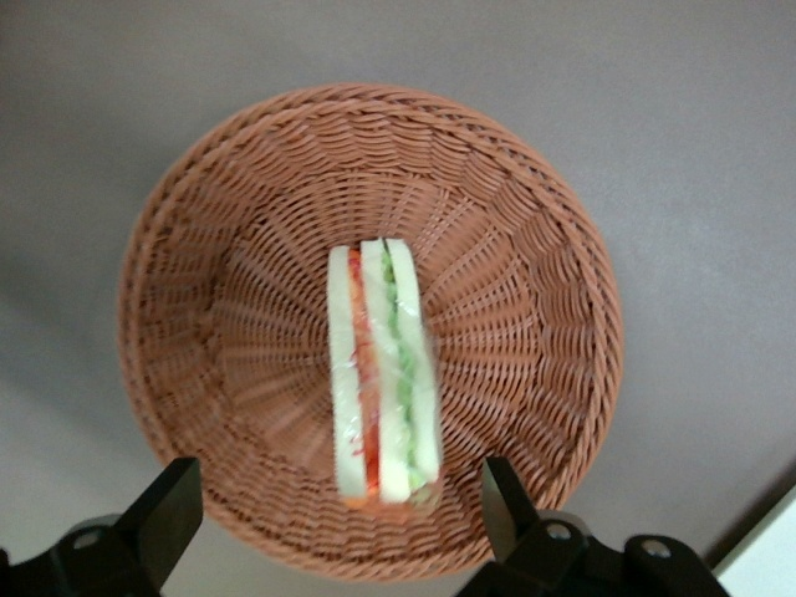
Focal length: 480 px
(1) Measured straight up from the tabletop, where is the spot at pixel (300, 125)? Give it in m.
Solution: It's 0.044 meters up.
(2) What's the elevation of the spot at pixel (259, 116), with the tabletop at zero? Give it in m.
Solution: It's 0.052 meters up.
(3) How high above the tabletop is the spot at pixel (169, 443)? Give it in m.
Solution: It's 0.056 meters up.
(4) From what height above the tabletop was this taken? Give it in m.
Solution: The camera is at 0.310 meters.
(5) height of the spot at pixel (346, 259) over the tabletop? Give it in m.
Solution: It's 0.041 meters up.
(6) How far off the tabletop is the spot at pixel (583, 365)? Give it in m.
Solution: It's 0.042 meters up.
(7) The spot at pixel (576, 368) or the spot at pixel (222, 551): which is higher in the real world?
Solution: The spot at pixel (576, 368) is higher.
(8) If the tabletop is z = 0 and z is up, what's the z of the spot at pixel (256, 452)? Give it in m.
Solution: Its height is 0.021 meters.
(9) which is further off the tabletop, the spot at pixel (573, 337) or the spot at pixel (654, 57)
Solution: It's the spot at pixel (573, 337).
